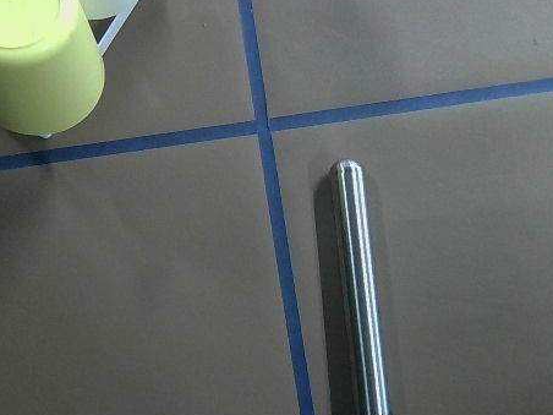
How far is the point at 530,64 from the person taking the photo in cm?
41.9

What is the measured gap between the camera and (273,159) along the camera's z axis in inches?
15.87

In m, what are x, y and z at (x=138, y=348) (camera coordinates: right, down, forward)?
(-0.095, 0.097, 0.388)

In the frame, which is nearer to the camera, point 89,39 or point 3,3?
point 3,3

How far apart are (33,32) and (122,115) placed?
0.156 metres

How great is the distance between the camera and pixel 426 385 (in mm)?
399

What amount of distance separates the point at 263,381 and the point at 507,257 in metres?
0.192

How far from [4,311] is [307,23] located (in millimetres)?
293

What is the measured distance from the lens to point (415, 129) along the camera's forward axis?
1.347 feet

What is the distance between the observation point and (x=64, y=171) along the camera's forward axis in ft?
1.292

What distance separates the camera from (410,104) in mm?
413

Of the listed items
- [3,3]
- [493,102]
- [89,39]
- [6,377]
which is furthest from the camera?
[493,102]

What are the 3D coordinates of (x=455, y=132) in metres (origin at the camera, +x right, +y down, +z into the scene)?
(0.128, -0.053, 0.412)

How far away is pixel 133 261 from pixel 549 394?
1.000 ft

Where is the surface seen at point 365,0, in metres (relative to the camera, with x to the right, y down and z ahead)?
(0.064, -0.149, 0.415)

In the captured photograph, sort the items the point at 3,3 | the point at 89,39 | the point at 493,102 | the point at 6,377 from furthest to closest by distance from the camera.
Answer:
the point at 493,102 > the point at 6,377 > the point at 89,39 > the point at 3,3

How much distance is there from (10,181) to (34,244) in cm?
4.7

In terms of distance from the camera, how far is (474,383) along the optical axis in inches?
15.77

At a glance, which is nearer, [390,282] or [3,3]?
[3,3]

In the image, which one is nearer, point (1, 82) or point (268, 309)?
point (1, 82)

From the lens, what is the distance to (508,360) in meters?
0.403

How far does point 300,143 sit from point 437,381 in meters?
0.191

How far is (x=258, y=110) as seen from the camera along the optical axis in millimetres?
405
